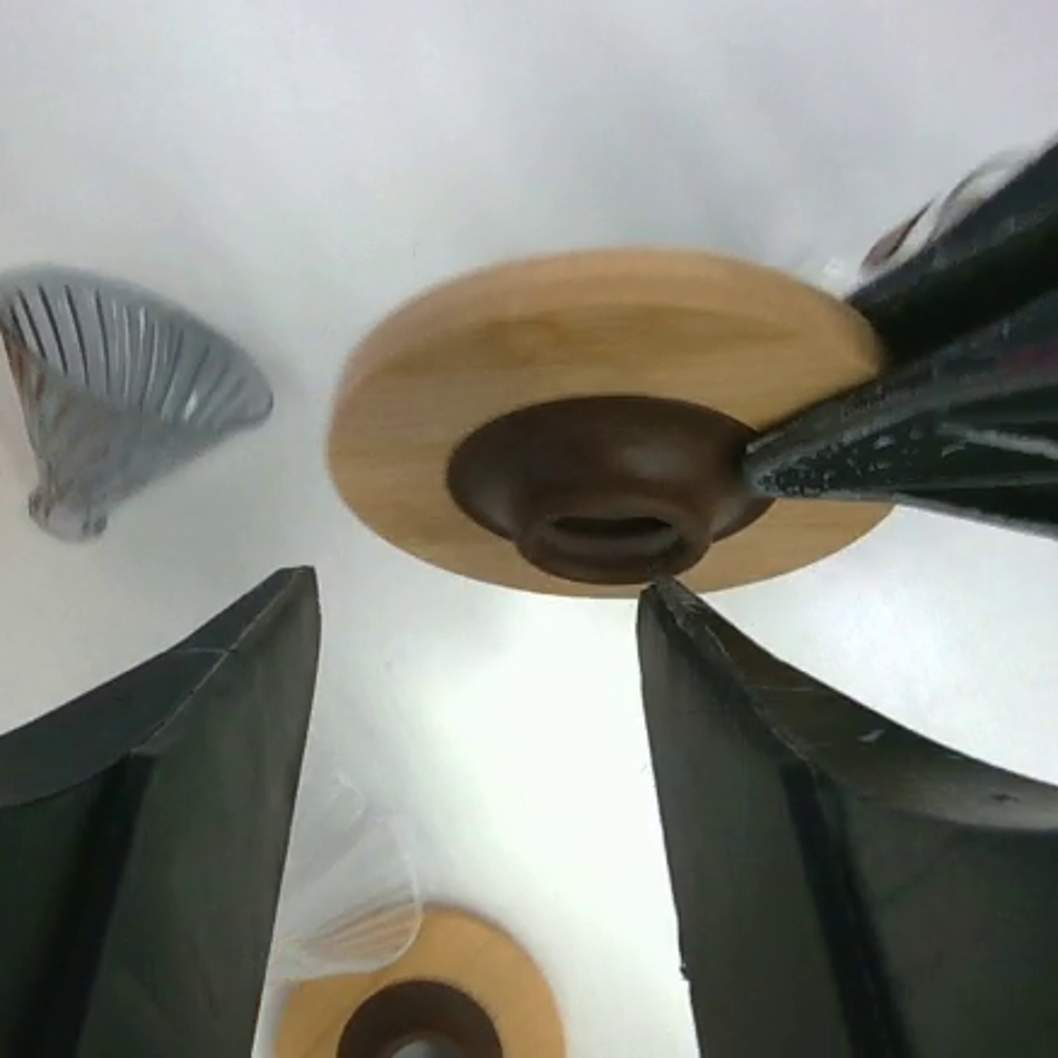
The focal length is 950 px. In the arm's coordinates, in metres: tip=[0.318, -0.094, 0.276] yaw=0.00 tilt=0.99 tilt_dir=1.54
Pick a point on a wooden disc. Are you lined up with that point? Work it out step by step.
Wooden disc: pixel (462, 950)
Spot straight below the gripper: (456, 598)
Error right in the picture ≈ 0.002 m
Error up in the picture ≈ -0.145 m
Picture right, in the arm's axes = (cos(yaw), sin(yaw)) = (cos(0.00), sin(0.00)) = (1.000, 0.000)
Picture up, in the arm's axes = (-sin(yaw), cos(yaw)) = (0.000, 1.000)
Move = error right × picture right + error up × picture up = 0.002 × (1.000, 0.000) + (-0.145) × (0.000, 1.000) = (0.002, -0.145) m
New position = tip + move = (0.318, -0.094) + (0.002, -0.145) = (0.320, -0.239) m
Length of the move = √(0.002² + (-0.145)²) = 0.145 m
Lined up (within 0.02 m)? 0.145 ≥ 0.02, so no
